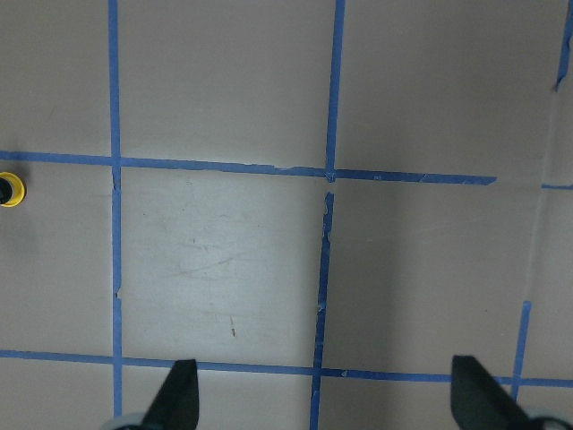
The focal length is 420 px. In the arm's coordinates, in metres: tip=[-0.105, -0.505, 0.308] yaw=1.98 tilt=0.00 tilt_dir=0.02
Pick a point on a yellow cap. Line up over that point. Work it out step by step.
Yellow cap: pixel (19, 188)
Going straight down, the gripper lands at: (302, 235)
Offset right in the picture ≈ -0.316 m
Offset up in the picture ≈ 0.061 m
Picture right, in the arm's axes = (cos(yaw), sin(yaw)) = (cos(1.98), sin(1.98)) = (-0.398, 0.917)
Picture up, in the arm's axes = (-sin(yaw), cos(yaw)) = (-0.917, -0.398)
Move = offset right * picture right + offset up * picture up = -0.316 * (-0.398, 0.917) + 0.061 * (-0.917, -0.398) = (0.070, -0.314) m
Target = tip + move = (-0.105, -0.505) + (0.070, -0.314) = (-0.035, -0.819) m
Length of the move = sqrt(0.070^2 + (-0.314)^2) = 0.322 m
Lined up to begin with (within 0.02 m)? 0.322 >= 0.02, so no
